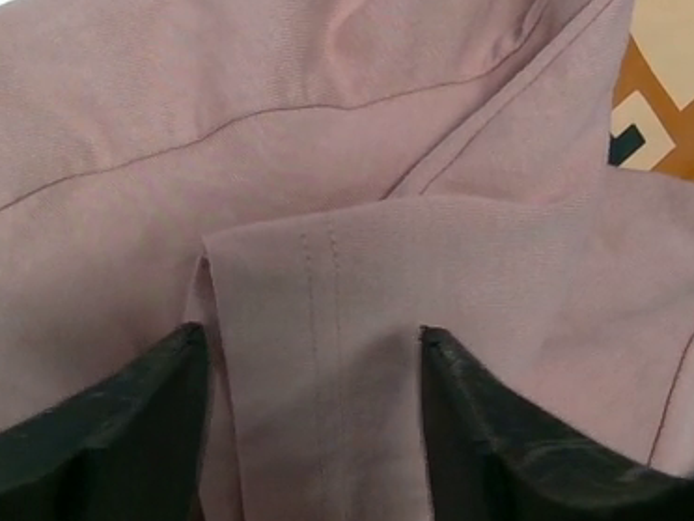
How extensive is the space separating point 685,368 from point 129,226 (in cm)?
15.2

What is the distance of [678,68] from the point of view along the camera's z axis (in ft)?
0.678

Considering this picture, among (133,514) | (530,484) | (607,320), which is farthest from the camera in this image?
(607,320)

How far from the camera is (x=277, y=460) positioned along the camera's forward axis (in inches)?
6.23

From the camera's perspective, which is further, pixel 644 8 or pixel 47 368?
pixel 644 8

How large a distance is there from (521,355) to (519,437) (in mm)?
84

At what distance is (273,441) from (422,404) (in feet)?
0.115

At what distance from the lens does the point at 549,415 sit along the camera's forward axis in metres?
0.096

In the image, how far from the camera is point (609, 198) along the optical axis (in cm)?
19.1

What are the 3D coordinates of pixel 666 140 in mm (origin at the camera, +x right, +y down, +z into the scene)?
(90, -34, 207)

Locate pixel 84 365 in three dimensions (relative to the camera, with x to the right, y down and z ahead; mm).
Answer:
(-56, 22, 156)

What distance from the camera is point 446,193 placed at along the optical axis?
6.10 inches

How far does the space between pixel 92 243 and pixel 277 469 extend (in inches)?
2.47

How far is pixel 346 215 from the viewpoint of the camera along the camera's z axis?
0.146 metres

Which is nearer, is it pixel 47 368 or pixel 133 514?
pixel 133 514

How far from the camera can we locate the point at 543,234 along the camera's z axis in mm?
160

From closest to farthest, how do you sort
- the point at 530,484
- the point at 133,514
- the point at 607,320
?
1. the point at 530,484
2. the point at 133,514
3. the point at 607,320

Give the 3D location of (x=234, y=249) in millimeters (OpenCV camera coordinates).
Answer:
(-22, -2, 144)

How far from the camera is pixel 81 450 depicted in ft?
0.269

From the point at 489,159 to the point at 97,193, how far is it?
84 mm

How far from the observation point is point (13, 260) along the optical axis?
0.488ft

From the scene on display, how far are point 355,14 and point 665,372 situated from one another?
0.127 metres

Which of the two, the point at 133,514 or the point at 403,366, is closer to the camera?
the point at 133,514
